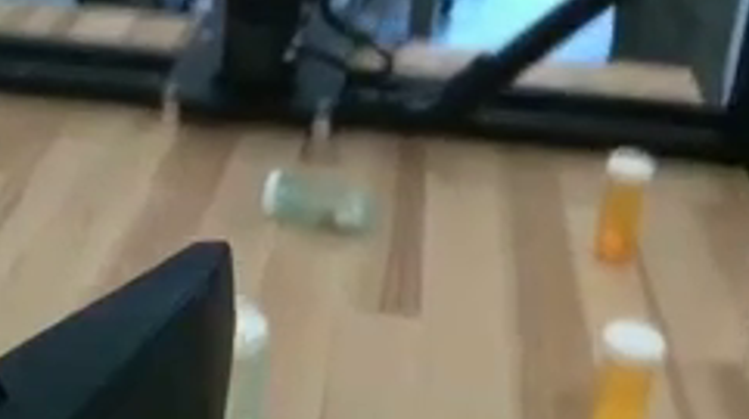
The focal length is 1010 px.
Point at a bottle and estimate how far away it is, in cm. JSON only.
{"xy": [626, 178], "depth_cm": 59.7}
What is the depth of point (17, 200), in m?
0.60
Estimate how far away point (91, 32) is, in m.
0.84
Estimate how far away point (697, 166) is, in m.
0.74
